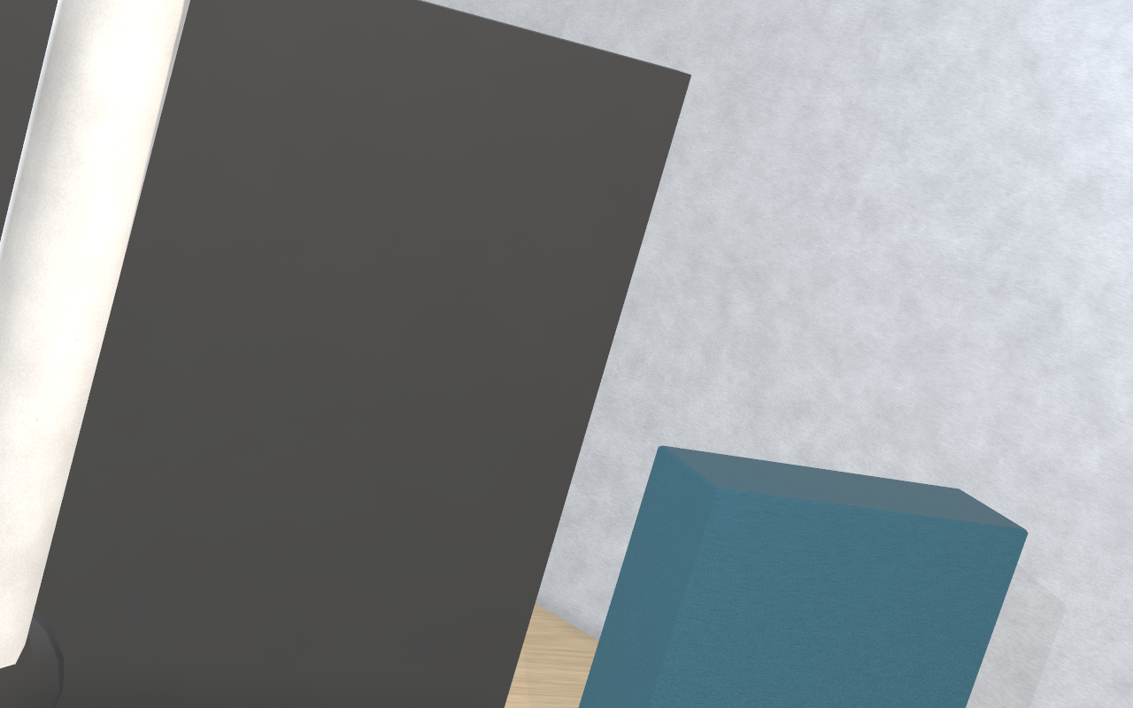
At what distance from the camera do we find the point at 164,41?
56.2 centimetres

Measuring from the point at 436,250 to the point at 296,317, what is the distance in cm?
9.4

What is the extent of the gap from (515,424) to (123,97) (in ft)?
1.829

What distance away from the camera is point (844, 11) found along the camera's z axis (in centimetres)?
308.4

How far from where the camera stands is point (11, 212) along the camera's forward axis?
573 millimetres

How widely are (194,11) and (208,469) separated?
27.0 centimetres

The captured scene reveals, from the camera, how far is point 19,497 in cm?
58.9

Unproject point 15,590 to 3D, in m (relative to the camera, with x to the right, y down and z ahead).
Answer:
(-0.195, 0.084, 0.601)

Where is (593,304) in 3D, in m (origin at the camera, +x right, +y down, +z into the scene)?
(0.017, -0.031, 1.086)

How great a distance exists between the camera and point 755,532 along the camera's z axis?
239.2 cm

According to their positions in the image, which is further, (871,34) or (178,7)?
(871,34)

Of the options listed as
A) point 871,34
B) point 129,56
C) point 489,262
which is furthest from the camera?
point 871,34

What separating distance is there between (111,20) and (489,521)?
1.976 ft

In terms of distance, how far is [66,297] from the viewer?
0.573m

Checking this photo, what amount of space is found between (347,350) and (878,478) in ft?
5.824

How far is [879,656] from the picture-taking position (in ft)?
8.422

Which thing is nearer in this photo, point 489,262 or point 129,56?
point 129,56

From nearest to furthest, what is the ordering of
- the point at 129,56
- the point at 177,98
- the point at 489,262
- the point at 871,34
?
1. the point at 129,56
2. the point at 177,98
3. the point at 489,262
4. the point at 871,34

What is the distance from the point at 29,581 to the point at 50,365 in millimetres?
84

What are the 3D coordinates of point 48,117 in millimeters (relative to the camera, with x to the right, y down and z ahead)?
(-171, -78, 560)

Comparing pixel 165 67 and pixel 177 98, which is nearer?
pixel 165 67

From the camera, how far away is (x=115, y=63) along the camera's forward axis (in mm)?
554

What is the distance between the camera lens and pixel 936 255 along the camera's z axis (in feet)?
9.732
